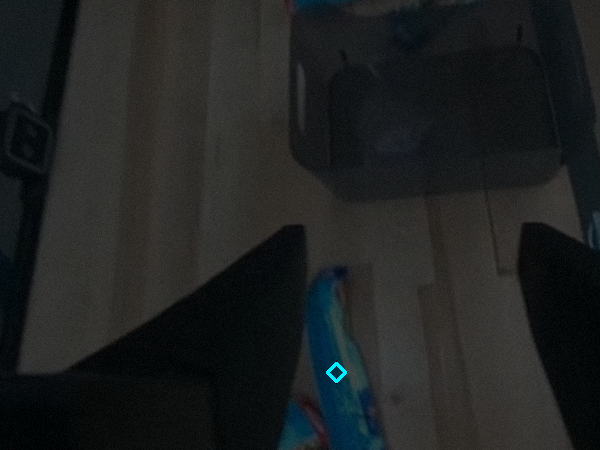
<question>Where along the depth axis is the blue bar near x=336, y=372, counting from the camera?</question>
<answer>37.7 cm from the camera.</answer>
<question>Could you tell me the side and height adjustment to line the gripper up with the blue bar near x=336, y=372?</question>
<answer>Roughly 3.2 cm left and 21.0 cm down.</answer>
